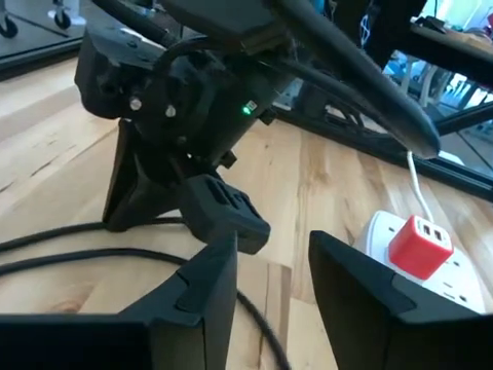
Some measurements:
Question: how much do we shift the wrist sideways to center the fingers on the red USB block at (420, 250)
Answer: 107 mm right

Question: How should I move — left/right, up/down — so the gripper aims at the white charging block at (452, 282)?
Answer: 136 mm right; 86 mm down

Question: How far is it, along the gripper's heading, from the fingertips to the red USB block at (420, 250)?
Answer: 97 mm

Question: Along the tool's up/down axis, how far is the red USB block at (420, 250) from the gripper's pointing line?
Answer: 59 mm down

